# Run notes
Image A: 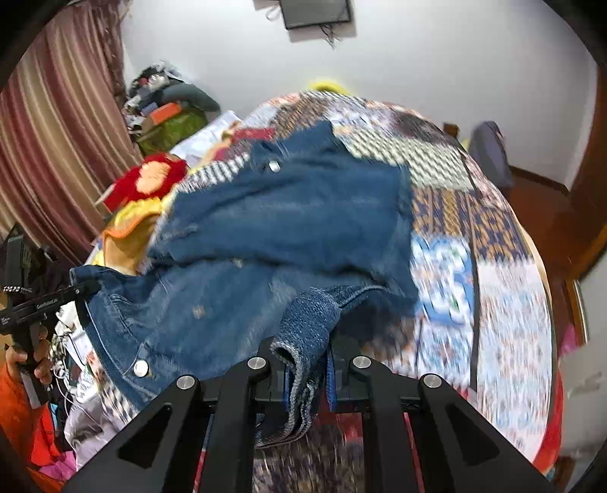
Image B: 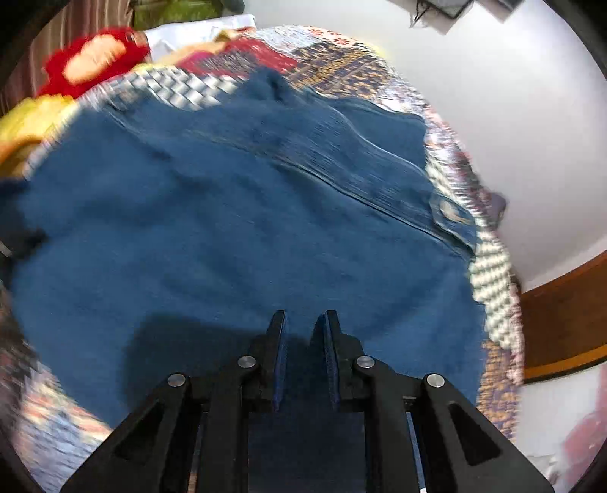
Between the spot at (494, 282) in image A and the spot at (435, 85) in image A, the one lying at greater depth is the spot at (435, 85) in image A.
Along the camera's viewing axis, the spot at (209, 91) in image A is 139 centimetres out.
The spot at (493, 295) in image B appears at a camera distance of 25 centimetres.
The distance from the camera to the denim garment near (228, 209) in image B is 12 centimetres.
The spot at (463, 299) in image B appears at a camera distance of 16 centimetres.
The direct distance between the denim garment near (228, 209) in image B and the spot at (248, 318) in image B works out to 6 centimetres.
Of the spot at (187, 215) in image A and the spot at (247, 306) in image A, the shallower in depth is the spot at (247, 306) in image A.
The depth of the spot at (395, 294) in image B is 14 centimetres.
